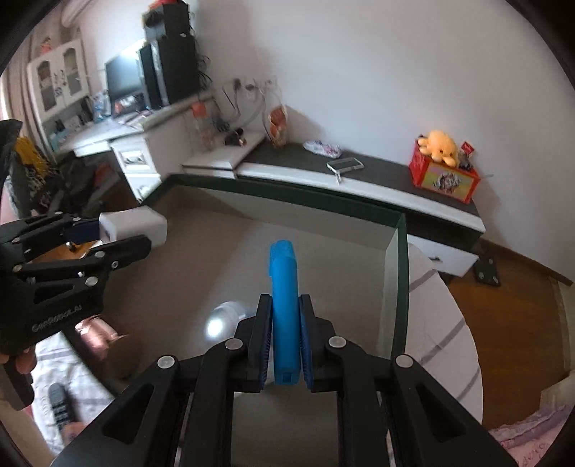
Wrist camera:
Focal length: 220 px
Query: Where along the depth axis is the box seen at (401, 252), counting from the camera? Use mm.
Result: About 171 mm from the camera.
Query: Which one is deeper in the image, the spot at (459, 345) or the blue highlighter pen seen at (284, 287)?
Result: The spot at (459, 345) is the farther one.
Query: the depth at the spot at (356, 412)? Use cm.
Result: Maybe 4.5 cm.
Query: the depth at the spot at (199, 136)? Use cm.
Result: 92.4 cm from the camera.
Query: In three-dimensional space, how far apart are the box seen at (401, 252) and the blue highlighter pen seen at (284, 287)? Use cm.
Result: About 11.7 cm apart.
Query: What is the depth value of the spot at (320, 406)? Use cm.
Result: Around 13.0 cm.
